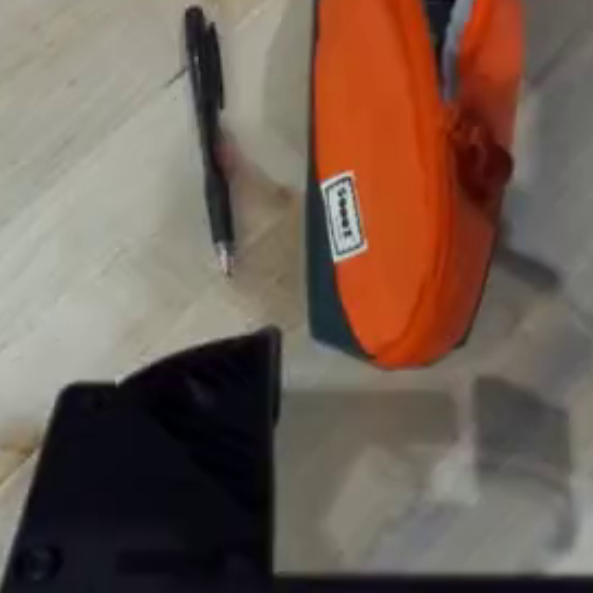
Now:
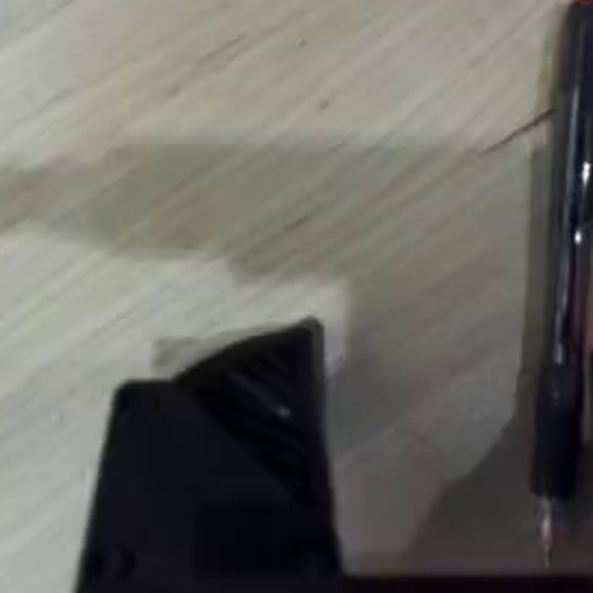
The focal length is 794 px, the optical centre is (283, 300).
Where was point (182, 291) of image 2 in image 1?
[13, 184]
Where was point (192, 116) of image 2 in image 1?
[5, 100]
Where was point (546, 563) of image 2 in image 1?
[231, 284]
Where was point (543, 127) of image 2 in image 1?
[186, 73]
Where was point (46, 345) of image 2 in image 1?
out of view
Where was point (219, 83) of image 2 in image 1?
[16, 82]
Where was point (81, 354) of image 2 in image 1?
out of view
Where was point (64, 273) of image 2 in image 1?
out of view
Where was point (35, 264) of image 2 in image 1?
out of view
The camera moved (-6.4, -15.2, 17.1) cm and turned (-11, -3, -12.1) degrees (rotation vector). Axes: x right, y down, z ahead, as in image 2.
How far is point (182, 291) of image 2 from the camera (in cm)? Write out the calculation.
In image 1: (13, 184)
Lens distortion: small
With the camera's turn undone = (13, 184) rotated by (11, 3, 12.1) degrees = (93, -27)
Shift in y = -27 − 291 = -318 px
Pixels from centre = -27 − 300 = -327 px
Depth = (focal length × move down − pixels from centre × move ahead) / shift = (794 × (-15.2) − (-327) × 17.1) / (-318) = (-12068.8 − (-5591.7)) / (-318) = -6477.1 / (-318) = 20.4 cm
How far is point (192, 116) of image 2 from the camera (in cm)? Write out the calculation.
In image 1: (5, 100)
Lens distortion: small
With the camera's turn undone = (5, 100) rotated by (11, 3, 12.1) degrees = (99, -121)
Shift in y = -121 − 116 = -237 px
Pixels from centre = -121 − 300 = -421 px
Depth = (focal length × move down − pixels from centre × move ahead) / shift = (794 × (-15.2) − (-421) × 17.1) / (-237) = (-12068.8 − (-7199.1)) / (-237) = -4869.7 / (-237) = 20.5 cm
